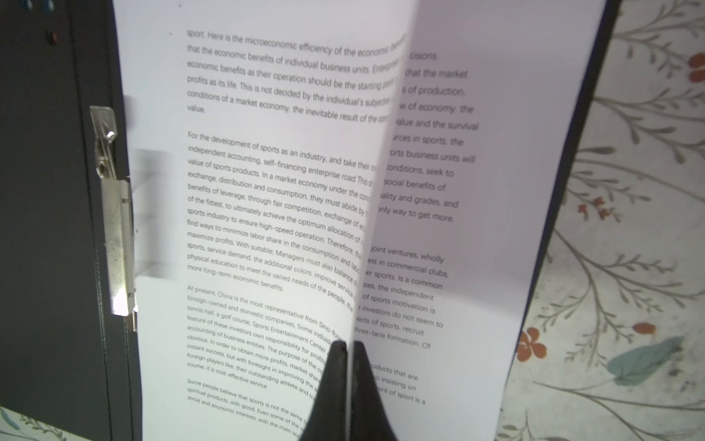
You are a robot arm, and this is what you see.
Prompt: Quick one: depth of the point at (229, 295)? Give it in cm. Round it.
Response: 15 cm, roughly.

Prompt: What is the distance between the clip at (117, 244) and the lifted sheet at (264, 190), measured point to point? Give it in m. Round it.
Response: Roughly 0.08 m.

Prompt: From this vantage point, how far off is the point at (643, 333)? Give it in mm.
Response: 118 mm, roughly.

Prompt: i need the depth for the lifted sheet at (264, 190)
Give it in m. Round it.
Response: Roughly 0.13 m.

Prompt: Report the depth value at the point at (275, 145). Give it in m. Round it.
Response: It's roughly 0.12 m from the lens.

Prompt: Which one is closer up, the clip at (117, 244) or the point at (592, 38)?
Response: The point at (592, 38) is in front.

